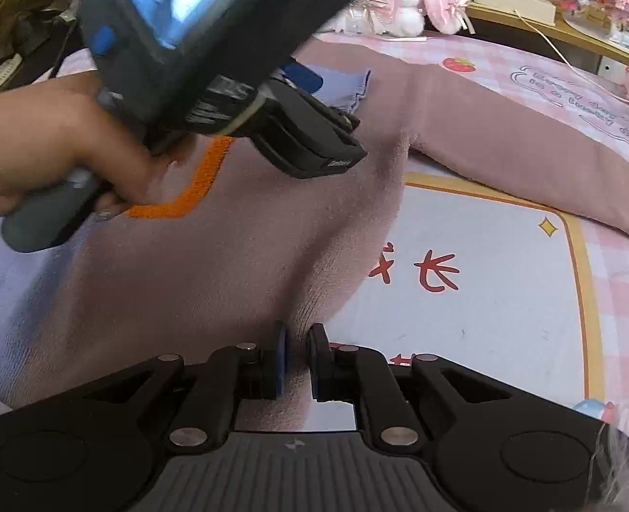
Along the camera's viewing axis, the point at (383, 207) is 21.1 centimetres out.
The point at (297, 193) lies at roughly 20.7 centimetres from the camera.
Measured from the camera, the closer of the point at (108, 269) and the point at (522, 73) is the point at (108, 269).
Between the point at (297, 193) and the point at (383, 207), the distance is 5.2 centimetres.
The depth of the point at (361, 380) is 8.1 centimetres.
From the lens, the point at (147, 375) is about 7.8 centimetres away.
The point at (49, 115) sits 8.8 centimetres from the camera.
